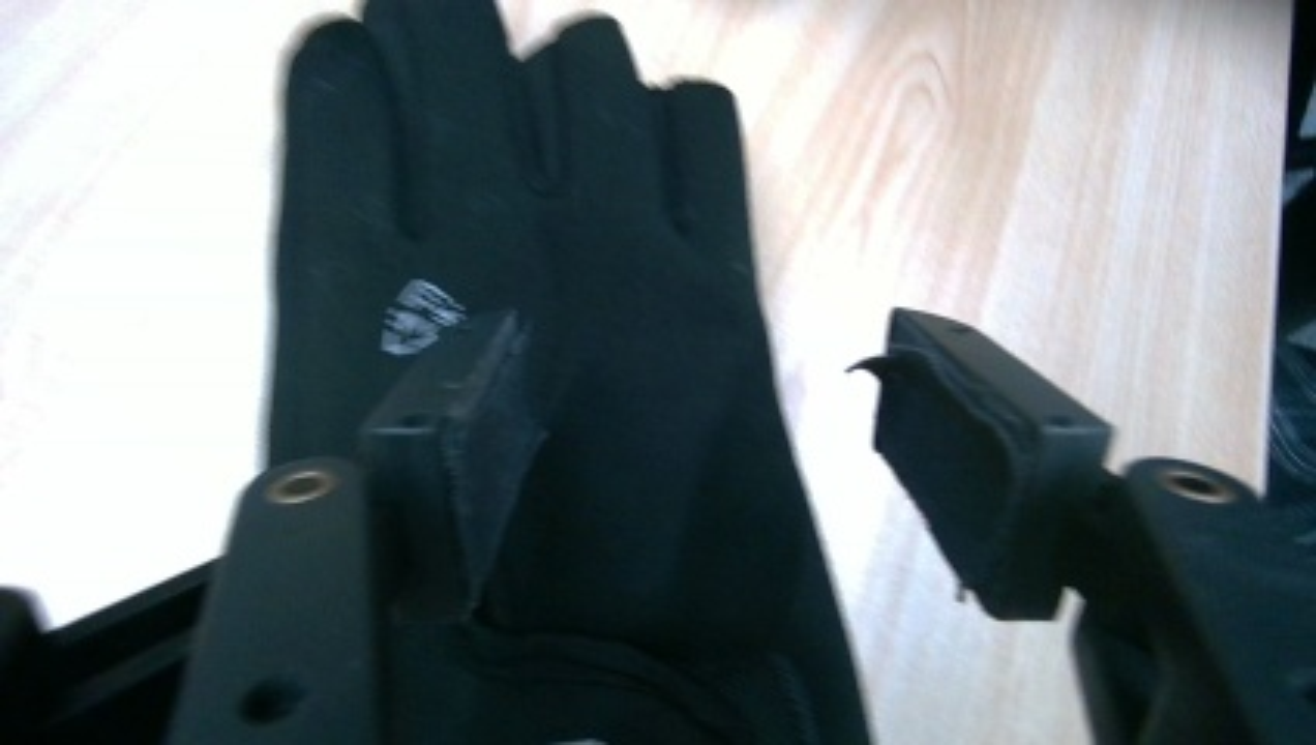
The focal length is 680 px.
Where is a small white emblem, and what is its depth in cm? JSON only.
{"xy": [423, 311], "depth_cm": 14.7}
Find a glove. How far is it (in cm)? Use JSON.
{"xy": [504, 181], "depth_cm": 16.6}
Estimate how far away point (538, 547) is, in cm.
12.6
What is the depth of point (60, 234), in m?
0.149
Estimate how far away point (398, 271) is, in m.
0.150
